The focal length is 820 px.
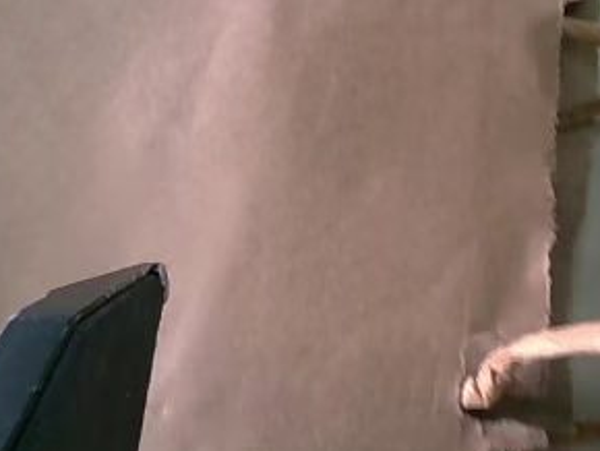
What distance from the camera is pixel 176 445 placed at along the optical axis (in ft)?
0.387

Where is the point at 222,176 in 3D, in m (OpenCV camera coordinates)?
(-0.013, -0.008, 0.146)

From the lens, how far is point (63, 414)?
2.89 inches

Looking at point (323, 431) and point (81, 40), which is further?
point (81, 40)

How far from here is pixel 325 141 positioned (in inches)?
5.61

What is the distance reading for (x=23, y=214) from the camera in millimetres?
160

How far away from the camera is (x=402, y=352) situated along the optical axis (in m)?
0.116

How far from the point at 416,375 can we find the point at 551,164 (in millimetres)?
41

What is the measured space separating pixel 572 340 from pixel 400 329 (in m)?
0.033

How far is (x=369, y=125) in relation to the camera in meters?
0.142

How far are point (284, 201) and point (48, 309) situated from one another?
6.1 cm

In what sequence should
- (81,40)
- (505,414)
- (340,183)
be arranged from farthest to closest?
(81,40), (340,183), (505,414)

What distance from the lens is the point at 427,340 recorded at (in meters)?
0.116

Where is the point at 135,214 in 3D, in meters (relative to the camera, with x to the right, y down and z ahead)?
(-0.029, -0.002, 0.152)

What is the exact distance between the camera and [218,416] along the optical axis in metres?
0.119

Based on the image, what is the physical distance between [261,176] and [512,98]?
1.76 inches

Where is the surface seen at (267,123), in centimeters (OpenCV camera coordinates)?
(-0.5, -1.8, 14.9)

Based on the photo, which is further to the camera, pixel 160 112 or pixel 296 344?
pixel 160 112

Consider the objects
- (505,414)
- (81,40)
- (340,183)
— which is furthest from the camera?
(81,40)

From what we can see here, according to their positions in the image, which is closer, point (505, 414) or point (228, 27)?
point (505, 414)

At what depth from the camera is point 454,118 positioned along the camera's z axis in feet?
0.453

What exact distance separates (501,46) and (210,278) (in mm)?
65
